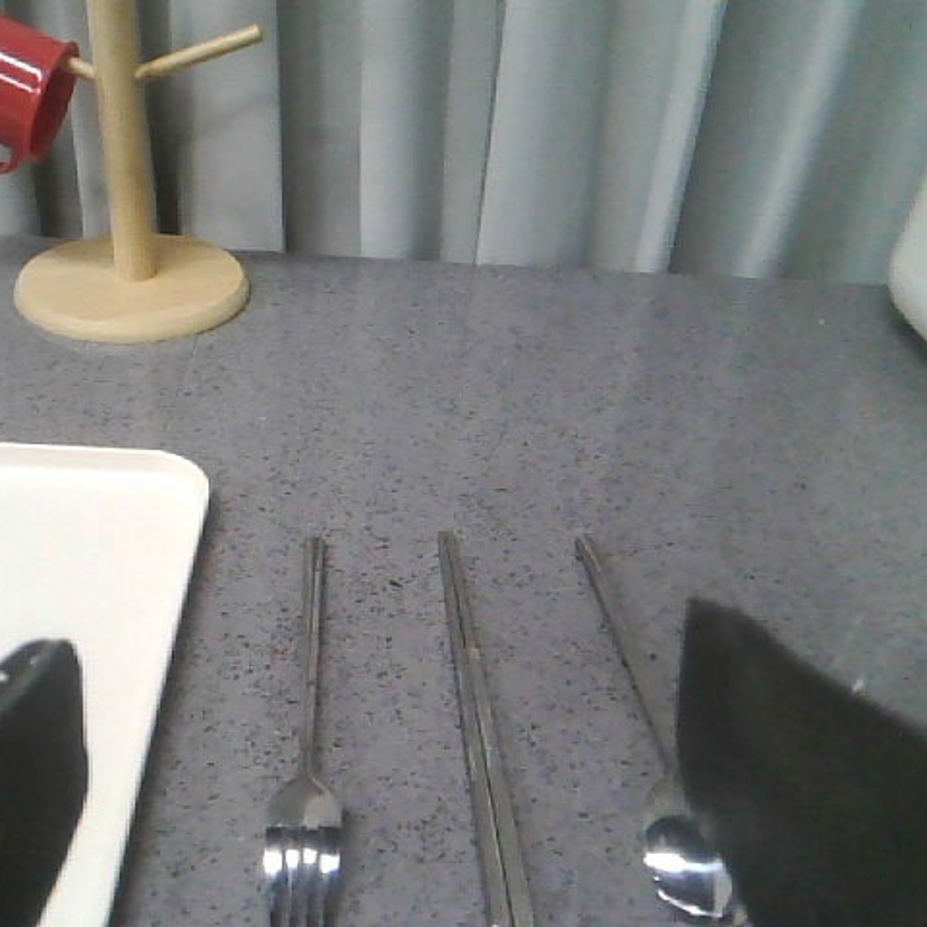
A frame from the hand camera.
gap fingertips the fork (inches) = 8.3
